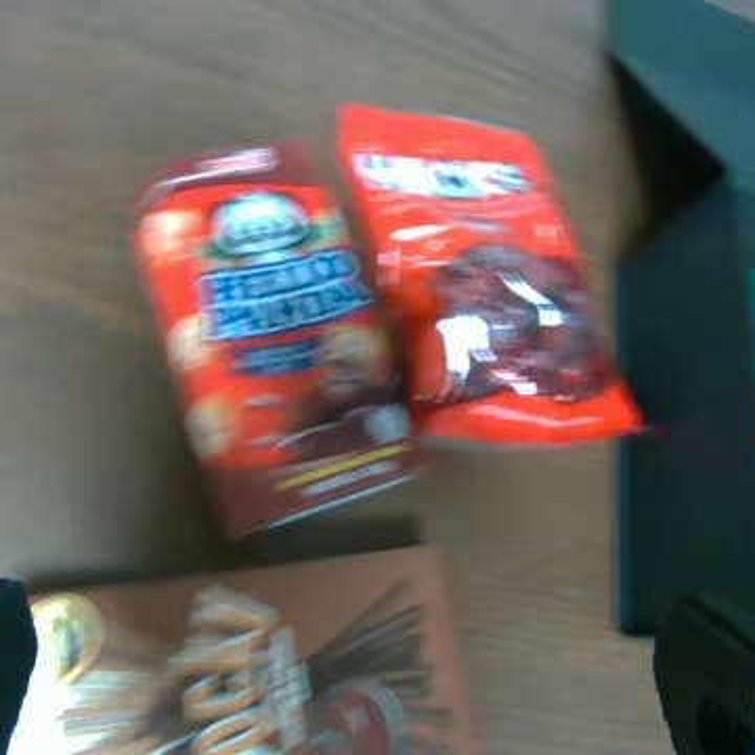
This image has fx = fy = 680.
* **claw alignment to the brown stick-biscuit box at pixel 242,661:** left by 31 millimetres, down by 106 millimetres
* **fingertip advance needed to reach the Hello Panda pack at pixel 284,365:** 146 millimetres
* **TCP approach offset of the brown stick-biscuit box at pixel 242,661:** 86 millimetres
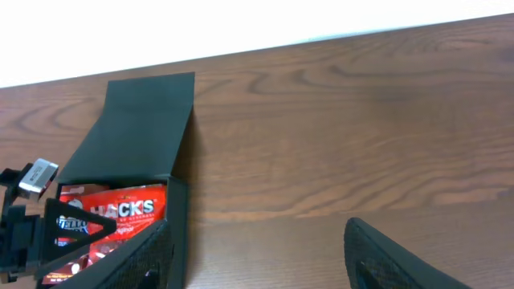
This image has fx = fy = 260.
* **fingertip advance needed to reach the container at pixel 178,233:** 253 millimetres
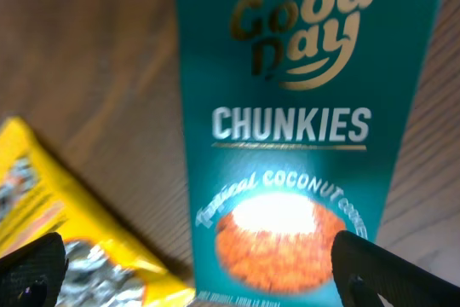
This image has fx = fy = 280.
* **fingertip advance needed to reach the yellow snack bag at pixel 27,214:** 68 millimetres
